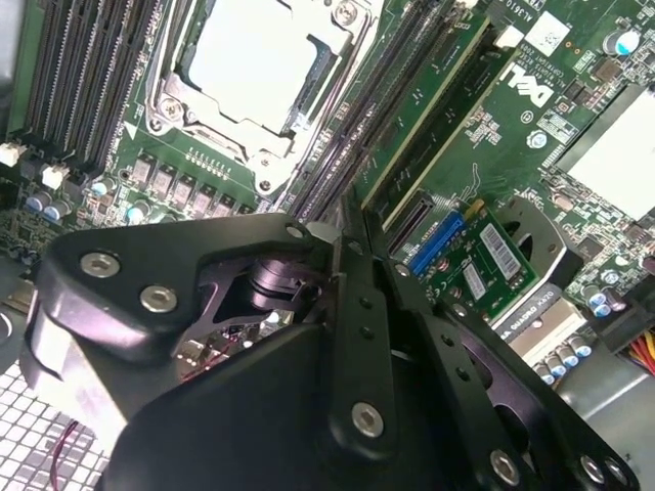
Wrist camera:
Which is closer to where the photo was taken from, the point at (294,188) or the processor @ (256,57)?
A) the point at (294,188)
B) the processor @ (256,57)
Answer: B) the processor @ (256,57)
Which is closer to where the photo was taken from, the point at (578,258) or the point at (577,469)?
A) the point at (578,258)
B) the point at (577,469)
Answer: B) the point at (577,469)
Which is closer to where the photo was taken from, the point at (242,33) or the point at (133,194)?
A) the point at (133,194)
B) the point at (242,33)
Answer: B) the point at (242,33)
